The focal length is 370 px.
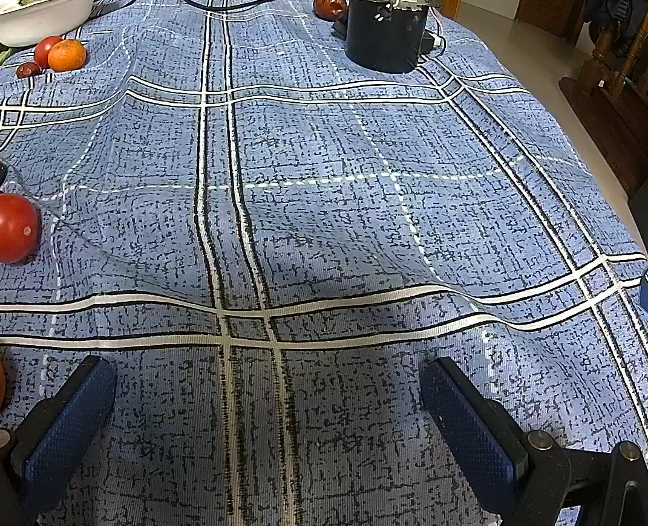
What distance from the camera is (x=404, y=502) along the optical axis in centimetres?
9.3

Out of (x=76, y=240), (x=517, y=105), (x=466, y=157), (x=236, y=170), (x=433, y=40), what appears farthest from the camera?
(x=433, y=40)

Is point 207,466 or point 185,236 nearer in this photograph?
point 207,466

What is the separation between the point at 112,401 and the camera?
0.094 meters

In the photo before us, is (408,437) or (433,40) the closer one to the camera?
(408,437)

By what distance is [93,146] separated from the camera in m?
0.161

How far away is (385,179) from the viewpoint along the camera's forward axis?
0.166 meters

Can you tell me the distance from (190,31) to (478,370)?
281 mm

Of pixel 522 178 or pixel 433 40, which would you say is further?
pixel 433 40

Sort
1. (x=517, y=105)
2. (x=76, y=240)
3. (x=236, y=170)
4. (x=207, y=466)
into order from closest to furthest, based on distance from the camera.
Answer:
(x=207, y=466)
(x=76, y=240)
(x=236, y=170)
(x=517, y=105)

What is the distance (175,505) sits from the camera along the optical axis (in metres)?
0.082

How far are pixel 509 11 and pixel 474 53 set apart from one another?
435.0 centimetres

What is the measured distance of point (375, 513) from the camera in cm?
9.0

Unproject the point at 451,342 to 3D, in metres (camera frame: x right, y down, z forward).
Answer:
(0.041, 0.025, 0.113)

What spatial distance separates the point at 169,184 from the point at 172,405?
0.095 metres

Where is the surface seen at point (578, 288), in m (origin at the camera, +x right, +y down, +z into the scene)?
(0.113, 0.012, 0.136)

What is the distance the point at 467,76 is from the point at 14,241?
0.281 meters

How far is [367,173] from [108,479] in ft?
0.521

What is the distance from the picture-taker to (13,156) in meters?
0.154

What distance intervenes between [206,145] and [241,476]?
0.484ft

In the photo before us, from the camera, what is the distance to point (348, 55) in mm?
244

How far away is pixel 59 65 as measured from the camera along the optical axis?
0.654 feet

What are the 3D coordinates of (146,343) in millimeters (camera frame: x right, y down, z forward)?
(-55, 26, 105)
